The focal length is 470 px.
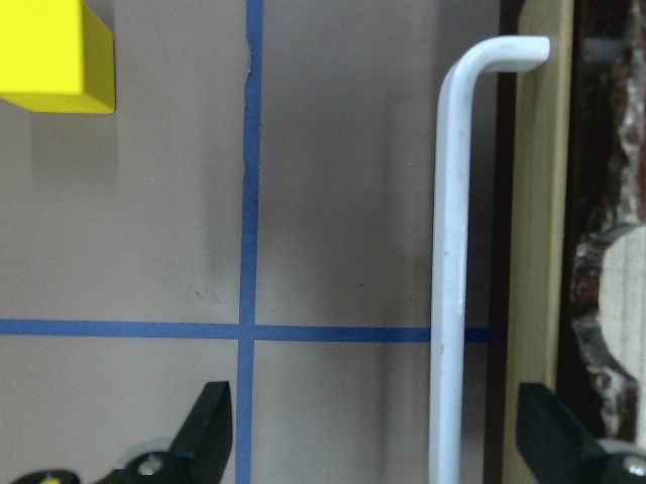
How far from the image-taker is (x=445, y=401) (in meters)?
0.155

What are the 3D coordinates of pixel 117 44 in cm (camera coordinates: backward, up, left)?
(-28.6, 11.9, 13.0)

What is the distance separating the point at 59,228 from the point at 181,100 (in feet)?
0.359

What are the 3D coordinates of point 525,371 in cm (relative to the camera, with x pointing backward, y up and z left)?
(-16.5, -4.6, -6.8)

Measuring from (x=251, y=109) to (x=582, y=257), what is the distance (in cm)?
21.9

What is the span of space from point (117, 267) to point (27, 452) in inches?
5.26

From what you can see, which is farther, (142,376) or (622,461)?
(142,376)

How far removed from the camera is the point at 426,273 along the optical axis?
316 millimetres

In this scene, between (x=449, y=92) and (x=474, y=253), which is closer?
(x=449, y=92)

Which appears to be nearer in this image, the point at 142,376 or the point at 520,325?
the point at 520,325

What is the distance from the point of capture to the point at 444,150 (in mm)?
150

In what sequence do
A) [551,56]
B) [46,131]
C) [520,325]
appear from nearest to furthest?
1. [551,56]
2. [520,325]
3. [46,131]

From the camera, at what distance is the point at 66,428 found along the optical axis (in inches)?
11.90

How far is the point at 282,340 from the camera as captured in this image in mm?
310

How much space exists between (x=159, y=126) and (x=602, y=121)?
0.247m

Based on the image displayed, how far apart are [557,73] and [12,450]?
36.5 cm

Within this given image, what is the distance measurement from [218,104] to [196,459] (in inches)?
9.21

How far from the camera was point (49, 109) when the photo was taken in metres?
0.277

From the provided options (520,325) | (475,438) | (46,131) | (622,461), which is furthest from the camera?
(475,438)

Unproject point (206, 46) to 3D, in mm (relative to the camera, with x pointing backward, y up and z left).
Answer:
(-290, 120, 77)

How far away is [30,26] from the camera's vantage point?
0.759 feet

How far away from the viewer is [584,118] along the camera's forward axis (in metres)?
0.133

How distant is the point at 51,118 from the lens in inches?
11.25
